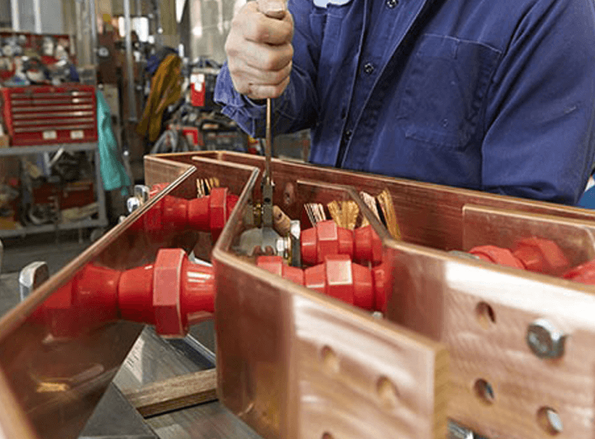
The larger object between the screwdriver at 269,139 and the blue cloth at 109,150 turns out to be the blue cloth.
The wooden support block at 175,393 and the blue cloth at 109,150 differ in depth, and the closer of them is the wooden support block.
